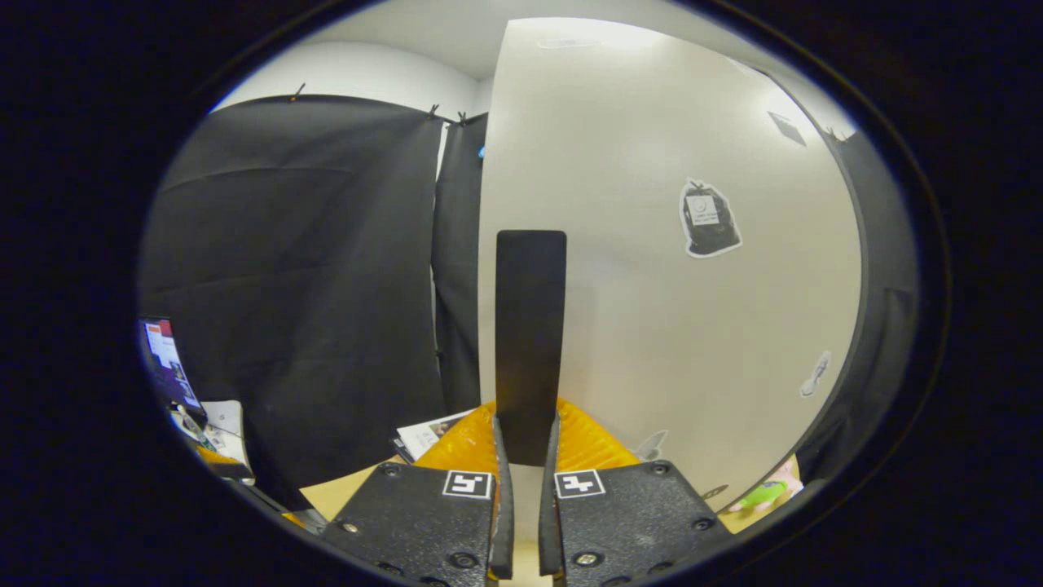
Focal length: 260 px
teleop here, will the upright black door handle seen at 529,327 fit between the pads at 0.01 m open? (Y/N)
N
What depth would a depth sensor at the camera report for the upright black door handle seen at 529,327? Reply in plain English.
Approximately 0.115 m.
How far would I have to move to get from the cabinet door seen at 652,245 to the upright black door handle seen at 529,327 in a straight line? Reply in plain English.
It comes to 0.086 m.
